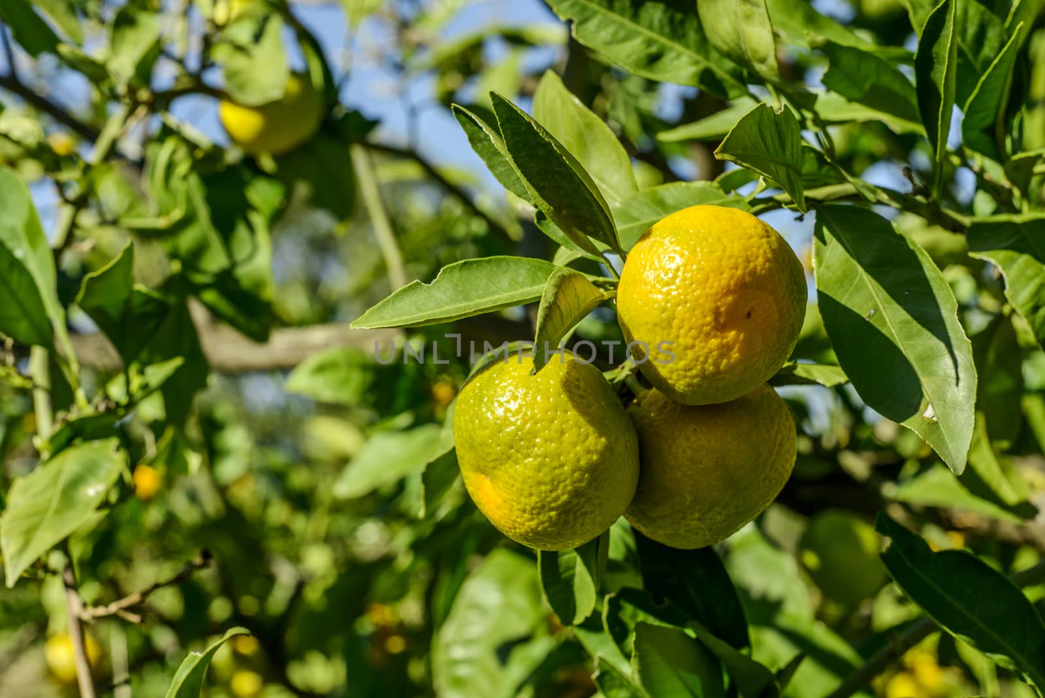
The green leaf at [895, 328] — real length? Approx. 97 mm
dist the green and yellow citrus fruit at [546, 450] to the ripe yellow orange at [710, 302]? Approx. 72 mm
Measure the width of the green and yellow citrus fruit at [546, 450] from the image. Approx. 66 mm
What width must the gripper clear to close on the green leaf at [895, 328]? Approx. 43 mm
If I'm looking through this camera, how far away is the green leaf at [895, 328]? Approx. 442 mm
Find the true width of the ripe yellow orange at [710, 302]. Approx. 62 mm
